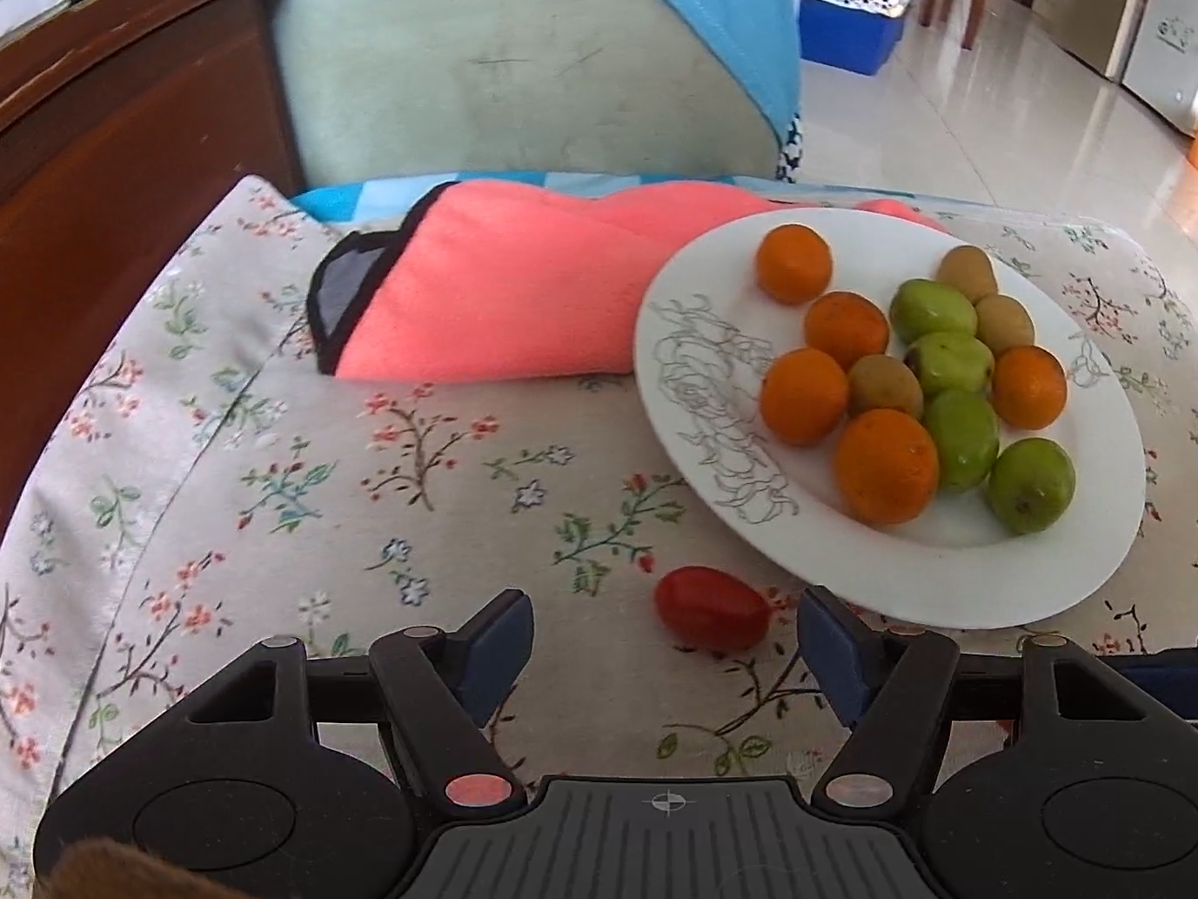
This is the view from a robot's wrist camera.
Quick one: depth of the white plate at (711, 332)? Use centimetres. approximately 23.3 centimetres
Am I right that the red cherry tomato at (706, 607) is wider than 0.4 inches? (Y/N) Y
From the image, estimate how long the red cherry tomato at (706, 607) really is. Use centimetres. approximately 3.2 centimetres
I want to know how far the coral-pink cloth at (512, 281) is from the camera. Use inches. approximately 9.3 inches
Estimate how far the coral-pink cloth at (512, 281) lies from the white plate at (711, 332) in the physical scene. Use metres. approximately 0.078 metres
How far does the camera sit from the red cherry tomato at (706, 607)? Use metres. approximately 0.165 metres
